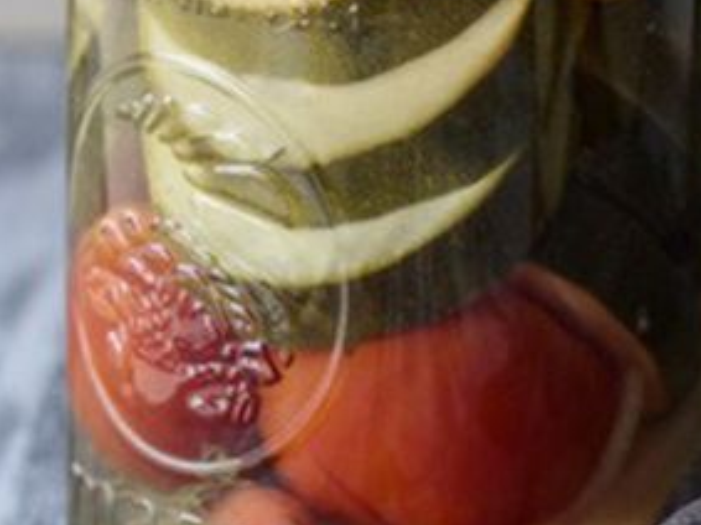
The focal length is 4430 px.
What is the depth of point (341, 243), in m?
0.644
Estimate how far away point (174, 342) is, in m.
0.662
